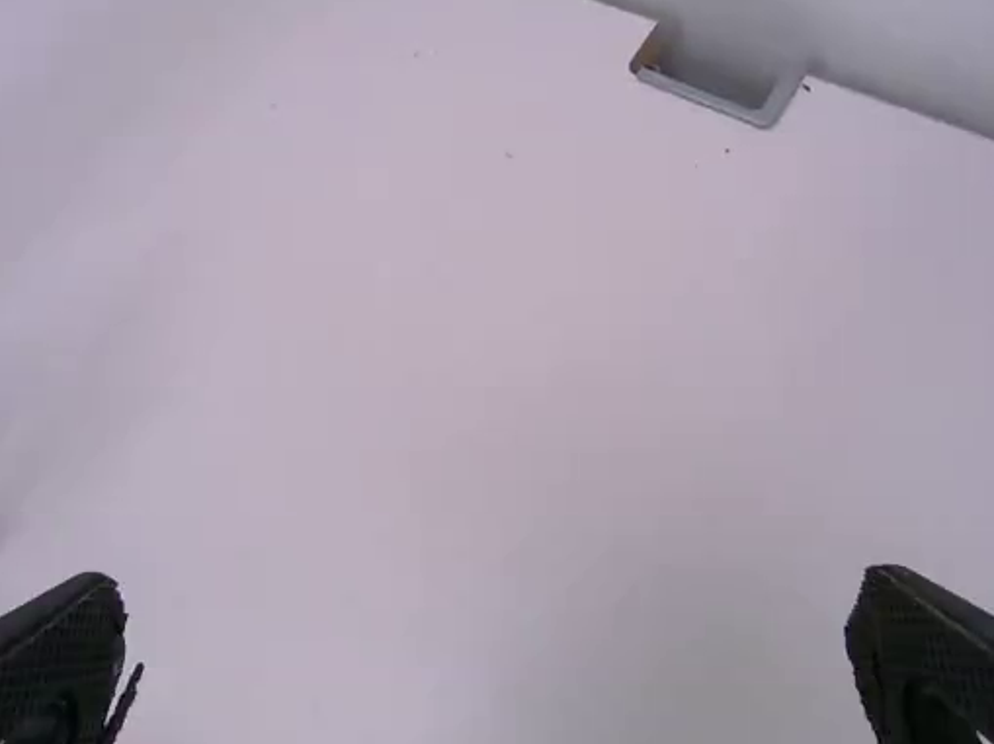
Give me the in-plane correction for aiming the gripper at the small metal bracket at pixel x=717, y=94. Roughly is fine. Reply in plain English.
Answer:
Needs 9 centimetres right and 2 centimetres up to point at the small metal bracket at pixel x=717, y=94.
How far must you still advance to be level with the small metal bracket at pixel x=717, y=94? Roughly is fine. Reply in plain English.
Answer:
I'd say 26 centimetres.
